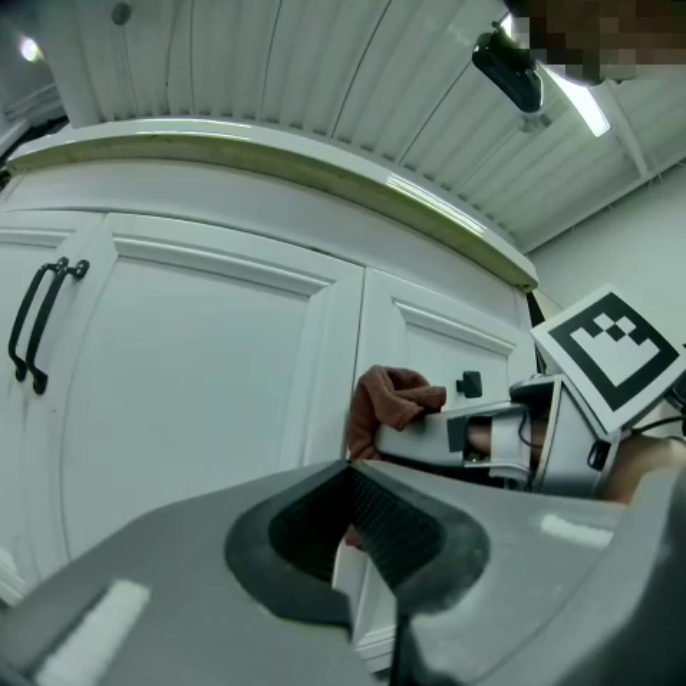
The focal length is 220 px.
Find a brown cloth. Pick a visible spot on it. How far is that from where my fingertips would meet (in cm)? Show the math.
Where the fingertips would meet: pixel (359, 451), depth ≈ 11.0 cm
Brown cloth: pixel (389, 396), depth ≈ 13.9 cm
Ahead = object depth - fingertip depth = 13.9 - 11.0 = 2.9 cm
Right of the fingertips ≈ 2.2 cm
Down from the fingertips ≈ -2.4 cm
Straight-line distance = √(ahead² + right² + down²) = √(2.9² + 2.2² + (-2.4)²) = 4.4 cm
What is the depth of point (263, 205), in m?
0.198
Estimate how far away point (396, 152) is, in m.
1.685
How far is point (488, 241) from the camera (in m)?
0.271
